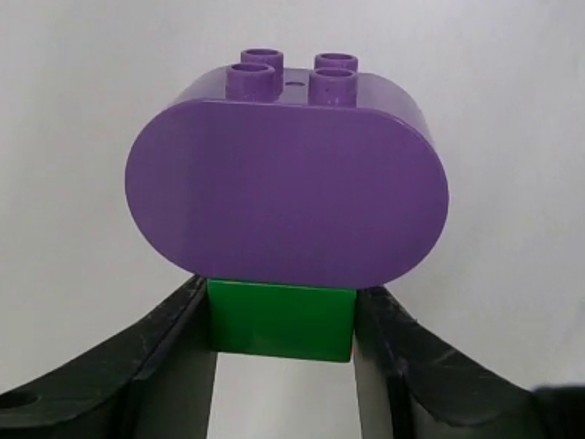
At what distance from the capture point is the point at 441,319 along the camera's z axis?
0.797 ft

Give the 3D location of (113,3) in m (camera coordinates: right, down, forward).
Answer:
(-0.078, -0.094, 0.261)

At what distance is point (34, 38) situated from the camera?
0.275m

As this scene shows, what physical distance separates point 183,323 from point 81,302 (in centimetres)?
20.4

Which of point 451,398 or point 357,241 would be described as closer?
point 451,398

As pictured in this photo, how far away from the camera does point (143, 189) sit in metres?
0.119

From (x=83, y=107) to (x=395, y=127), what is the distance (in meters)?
0.204

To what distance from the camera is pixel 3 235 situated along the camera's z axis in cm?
30.1

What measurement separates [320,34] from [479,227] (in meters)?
0.099

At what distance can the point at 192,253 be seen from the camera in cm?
12.5

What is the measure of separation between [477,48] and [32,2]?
19.7 centimetres

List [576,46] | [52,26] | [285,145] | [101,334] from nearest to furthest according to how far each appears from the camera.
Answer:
1. [285,145]
2. [576,46]
3. [52,26]
4. [101,334]

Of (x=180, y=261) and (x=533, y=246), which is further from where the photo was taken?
(x=533, y=246)

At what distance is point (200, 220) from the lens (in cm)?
12.2

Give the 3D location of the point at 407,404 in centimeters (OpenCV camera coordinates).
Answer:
(1.4, 2.3, 7.3)

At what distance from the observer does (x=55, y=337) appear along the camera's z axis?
30.3 centimetres

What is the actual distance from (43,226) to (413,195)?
0.753 ft

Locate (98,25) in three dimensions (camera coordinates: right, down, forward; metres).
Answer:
(-0.086, -0.086, 0.265)

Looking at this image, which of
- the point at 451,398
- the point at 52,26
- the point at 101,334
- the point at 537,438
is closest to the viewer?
the point at 537,438

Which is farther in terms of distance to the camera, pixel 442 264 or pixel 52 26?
pixel 52 26

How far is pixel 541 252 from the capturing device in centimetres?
22.7

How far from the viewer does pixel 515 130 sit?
0.728 feet

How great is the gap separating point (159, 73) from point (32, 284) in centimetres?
12.7
